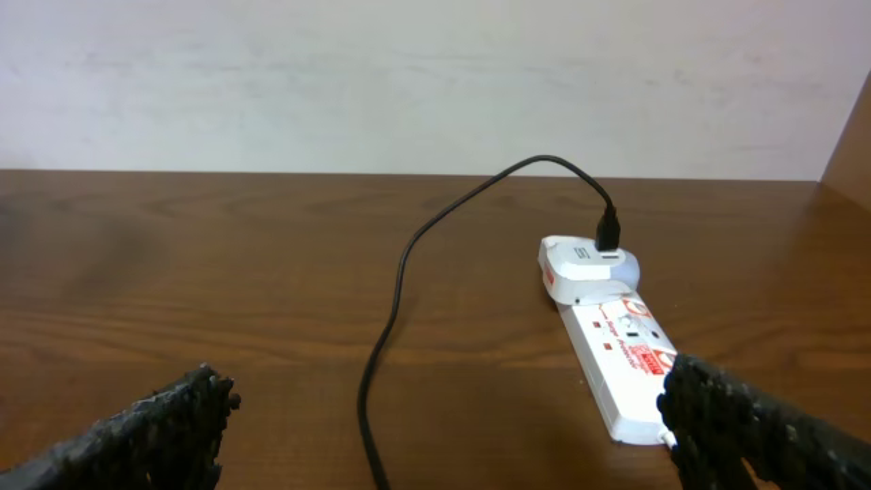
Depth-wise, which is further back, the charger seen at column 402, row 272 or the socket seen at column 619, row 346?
The charger
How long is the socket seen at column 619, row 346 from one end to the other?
4.0 in
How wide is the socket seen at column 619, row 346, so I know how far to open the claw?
2.5 in
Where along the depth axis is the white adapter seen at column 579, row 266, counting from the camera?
12.9 in
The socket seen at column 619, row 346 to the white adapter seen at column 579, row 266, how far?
2.5 in
